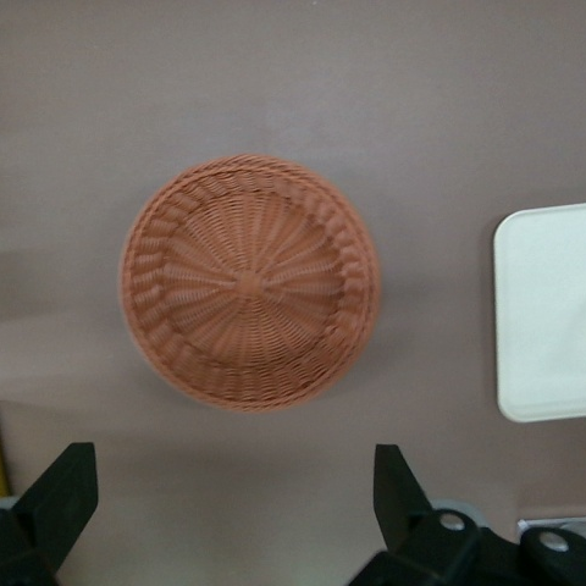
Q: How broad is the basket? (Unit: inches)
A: 11.4
